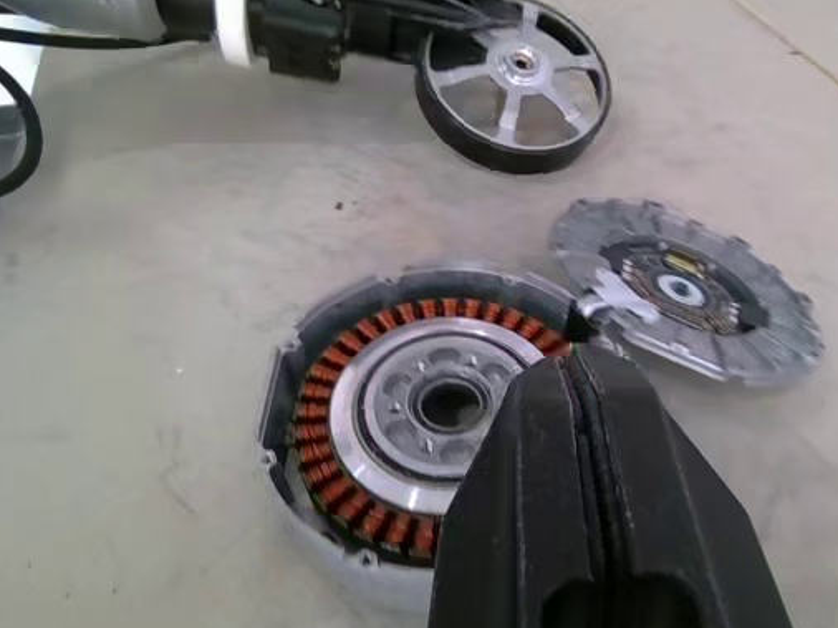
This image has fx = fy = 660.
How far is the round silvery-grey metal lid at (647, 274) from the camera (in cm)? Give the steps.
Actual size ≈ 9.1 cm
Edge pixels: (552, 234), (823, 350)
Apparent size = √((823 - 552)² + (350 - 234)²) = 295 px
Distance = focal length · actual size / apparent size = 660 · 9.1 / 295 = 20.4 cm
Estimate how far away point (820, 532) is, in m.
0.168
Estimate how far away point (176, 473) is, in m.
0.174
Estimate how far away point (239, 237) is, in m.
0.236
